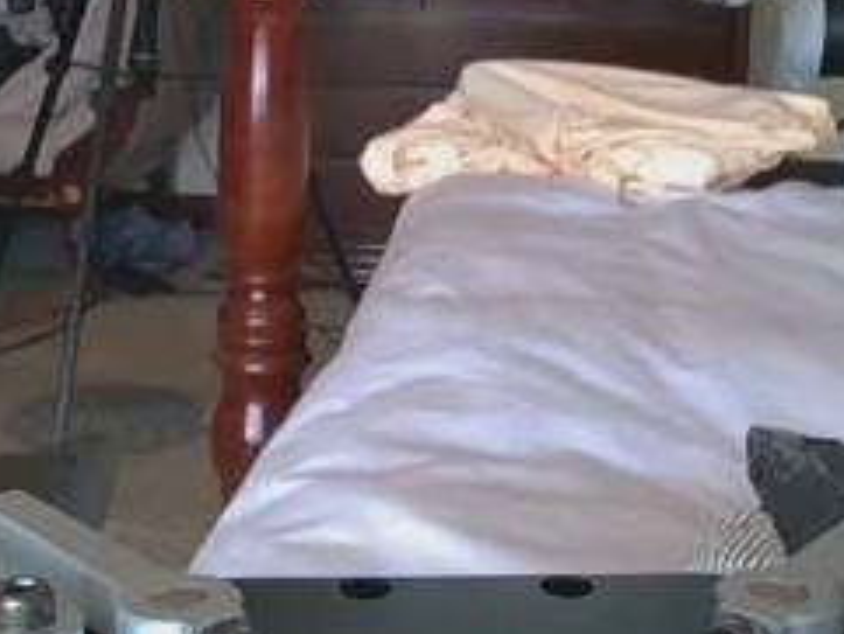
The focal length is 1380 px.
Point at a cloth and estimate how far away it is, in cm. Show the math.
Pixel: (632, 131)
Edge pixels: (404, 127), (835, 133)
Apparent size = √((835 − 404)² + (133 − 127)²) = 431 px
Actual size ≈ 47.3 cm
Depth = focal length × actual size / apparent size = 1380 × 47.3 / 431 = 151.4 cm
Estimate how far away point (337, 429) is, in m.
0.735
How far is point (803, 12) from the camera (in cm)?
200.1
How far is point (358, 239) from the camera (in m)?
3.440
